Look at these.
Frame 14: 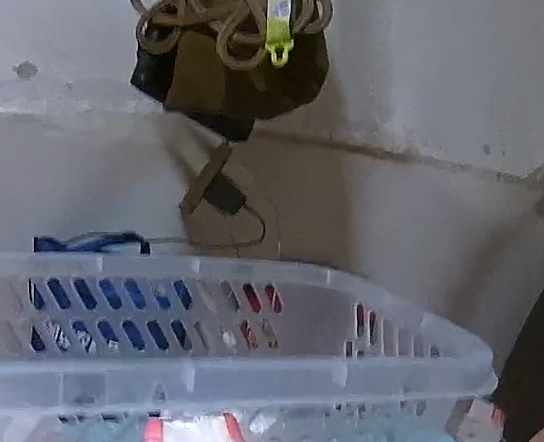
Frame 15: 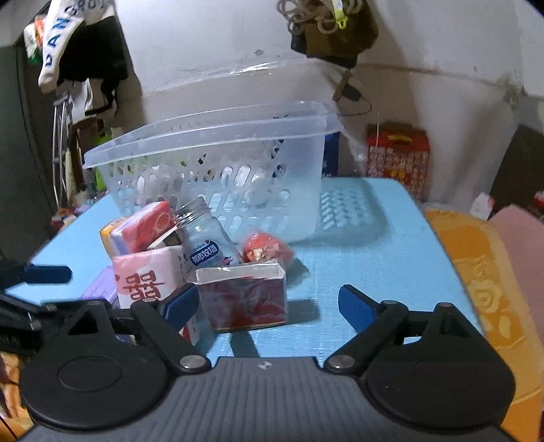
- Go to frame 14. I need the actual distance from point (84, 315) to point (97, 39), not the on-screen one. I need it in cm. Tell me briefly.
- I get 71.8 cm.
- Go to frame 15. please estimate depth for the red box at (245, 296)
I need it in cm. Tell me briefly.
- Maybe 15.6 cm.
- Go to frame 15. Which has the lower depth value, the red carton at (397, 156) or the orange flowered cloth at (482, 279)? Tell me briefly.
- Closer: the orange flowered cloth
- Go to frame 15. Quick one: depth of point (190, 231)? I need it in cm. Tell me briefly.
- 17.9 cm or so.
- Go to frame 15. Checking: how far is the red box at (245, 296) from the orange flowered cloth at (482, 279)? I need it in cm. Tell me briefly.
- Best guess: 56.4 cm.
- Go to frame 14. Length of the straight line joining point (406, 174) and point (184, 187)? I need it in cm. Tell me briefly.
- Around 42.5 cm, point to point.
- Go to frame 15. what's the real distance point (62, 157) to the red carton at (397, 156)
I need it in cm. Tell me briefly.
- Roughly 180.3 cm in a straight line.
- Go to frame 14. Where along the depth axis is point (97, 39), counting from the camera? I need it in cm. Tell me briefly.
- Maybe 95.2 cm.
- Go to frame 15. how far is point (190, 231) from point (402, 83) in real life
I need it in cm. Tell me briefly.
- Approximately 95.2 cm.
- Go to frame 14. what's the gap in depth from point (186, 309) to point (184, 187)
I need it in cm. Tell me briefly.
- Point (184, 187) is 65.2 cm farther back.
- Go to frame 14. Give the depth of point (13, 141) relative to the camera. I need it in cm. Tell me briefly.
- Somewhere near 92.6 cm.
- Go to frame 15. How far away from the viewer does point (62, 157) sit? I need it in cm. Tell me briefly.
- Close to 113.2 cm.
